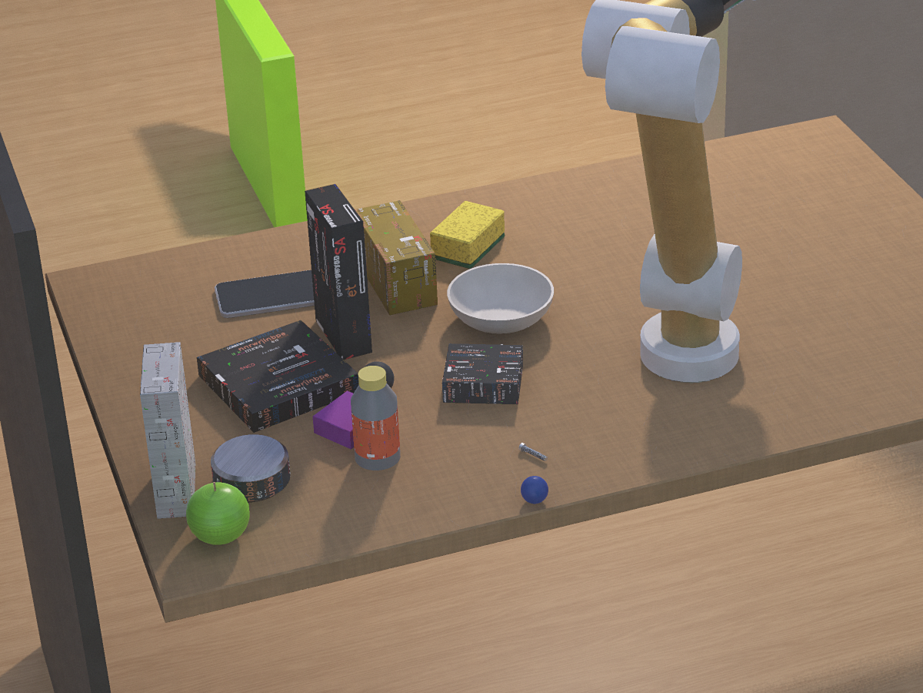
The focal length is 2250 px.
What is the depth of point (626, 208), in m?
2.942
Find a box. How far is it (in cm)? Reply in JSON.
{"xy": [398, 259], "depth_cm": 271.3}
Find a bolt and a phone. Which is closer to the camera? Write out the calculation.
Bolt: pixel (532, 452), depth: about 249.4 cm
Phone: pixel (264, 294), depth: about 278.2 cm
Depths: 249.4 < 278.2
Answer: bolt
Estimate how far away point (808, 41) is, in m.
3.569
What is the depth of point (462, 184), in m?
4.231
